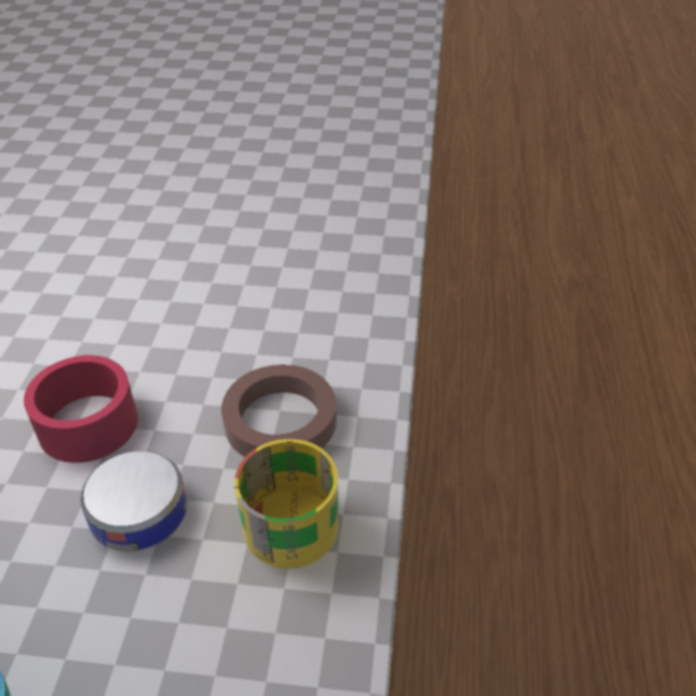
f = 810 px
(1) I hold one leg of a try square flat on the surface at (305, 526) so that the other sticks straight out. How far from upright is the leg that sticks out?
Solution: Approximately 90°
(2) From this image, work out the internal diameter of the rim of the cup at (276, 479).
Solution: Approximately 77 millimeters
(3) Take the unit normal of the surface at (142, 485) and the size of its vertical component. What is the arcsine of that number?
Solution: Approximately 90°
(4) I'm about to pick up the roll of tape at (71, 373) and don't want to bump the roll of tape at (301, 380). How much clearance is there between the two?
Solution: Approximately 84 millimeters
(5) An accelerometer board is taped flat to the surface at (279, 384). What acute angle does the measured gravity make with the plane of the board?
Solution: Approximately 0°
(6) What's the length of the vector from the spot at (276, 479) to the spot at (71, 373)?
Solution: Approximately 236 millimeters
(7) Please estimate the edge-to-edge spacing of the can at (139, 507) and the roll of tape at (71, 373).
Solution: Approximately 33 millimeters
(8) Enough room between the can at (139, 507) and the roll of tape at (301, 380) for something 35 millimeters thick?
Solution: Yes
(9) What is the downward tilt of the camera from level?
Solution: Approximately 43°
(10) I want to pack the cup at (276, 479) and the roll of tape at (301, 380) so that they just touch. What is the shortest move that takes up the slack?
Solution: Approximately 28 millimeters
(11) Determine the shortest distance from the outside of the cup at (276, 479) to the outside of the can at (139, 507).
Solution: Approximately 51 millimeters
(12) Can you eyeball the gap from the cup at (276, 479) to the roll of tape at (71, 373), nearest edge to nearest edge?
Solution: Approximately 145 millimeters
